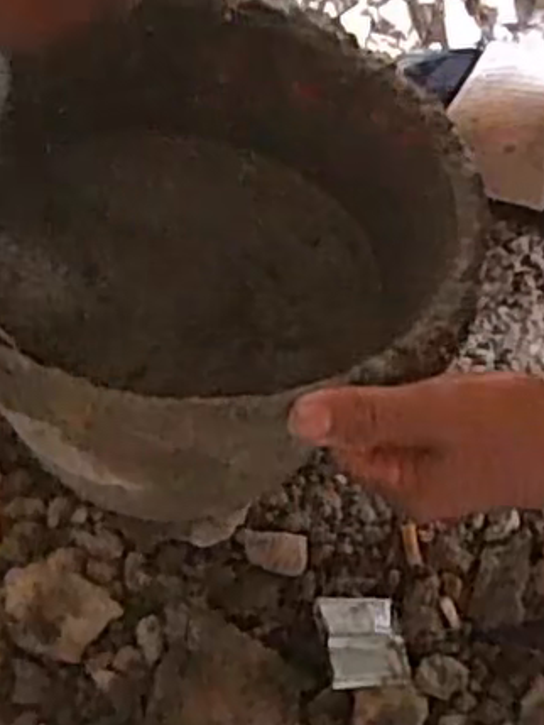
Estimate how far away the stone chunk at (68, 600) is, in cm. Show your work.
Edges: (11, 569), (88, 650)
Actual span ~ 6.5 cm
Span in the image = sqrt((88 - 11)**2 + (650 - 569)**2) = 112 px
Focal length ~ 980 px
Distance from the camera = focal length * actual span / span in the image = 980 * 6.5 / 112 = 56.9 cm
